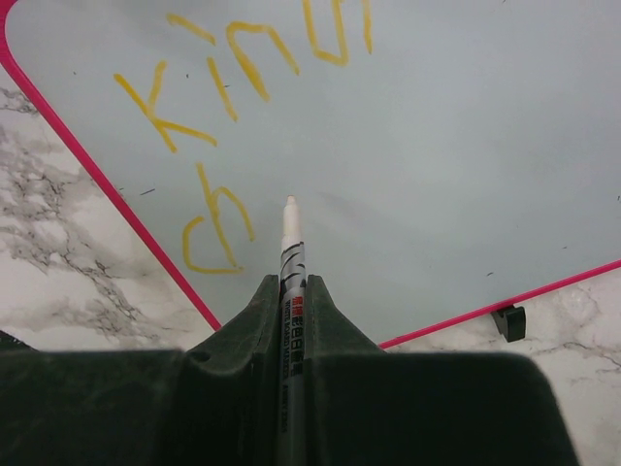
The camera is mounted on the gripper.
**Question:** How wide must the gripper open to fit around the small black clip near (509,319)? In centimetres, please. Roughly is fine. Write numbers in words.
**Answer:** Two centimetres.

